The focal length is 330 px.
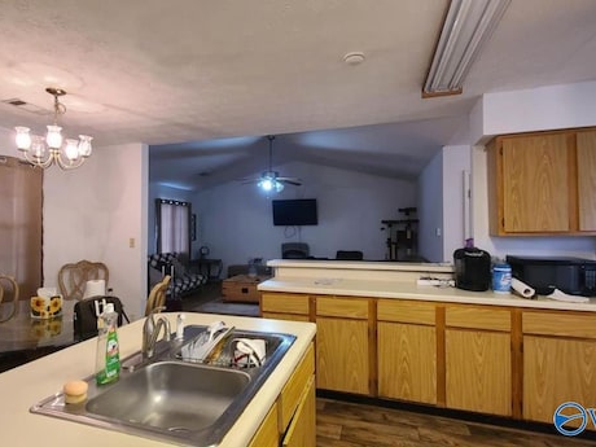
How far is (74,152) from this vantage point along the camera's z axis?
2299mm

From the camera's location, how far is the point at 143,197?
370cm

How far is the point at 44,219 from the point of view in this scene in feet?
11.1

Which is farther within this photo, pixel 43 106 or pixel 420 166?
pixel 420 166

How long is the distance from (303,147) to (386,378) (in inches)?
196

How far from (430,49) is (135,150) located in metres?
3.16

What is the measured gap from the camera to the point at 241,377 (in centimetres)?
110

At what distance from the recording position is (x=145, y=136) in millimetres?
3436

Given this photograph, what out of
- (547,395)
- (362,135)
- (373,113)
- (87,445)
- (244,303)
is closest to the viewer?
(87,445)

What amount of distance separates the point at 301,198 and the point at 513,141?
5.89 m

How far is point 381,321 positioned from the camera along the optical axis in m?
2.50

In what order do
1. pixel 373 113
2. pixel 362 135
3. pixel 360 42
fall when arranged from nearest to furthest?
1. pixel 360 42
2. pixel 373 113
3. pixel 362 135

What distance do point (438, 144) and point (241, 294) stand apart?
13.0ft

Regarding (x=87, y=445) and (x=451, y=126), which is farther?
(x=451, y=126)

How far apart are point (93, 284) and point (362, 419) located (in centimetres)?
227

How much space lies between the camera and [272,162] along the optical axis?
26.6 ft

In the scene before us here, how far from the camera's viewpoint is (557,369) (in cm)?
226

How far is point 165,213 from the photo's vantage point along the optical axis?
7166 millimetres

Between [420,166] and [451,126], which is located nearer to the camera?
[451,126]

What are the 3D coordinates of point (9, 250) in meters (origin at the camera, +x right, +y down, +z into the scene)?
(-2.83, 0.27, 2.99)

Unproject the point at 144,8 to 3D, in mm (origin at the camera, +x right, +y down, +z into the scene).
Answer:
(-699, -972, 1444)

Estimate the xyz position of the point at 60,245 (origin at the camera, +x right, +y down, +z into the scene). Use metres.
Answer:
(-2.73, 0.25, 3.56)

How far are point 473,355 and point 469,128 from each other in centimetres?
210
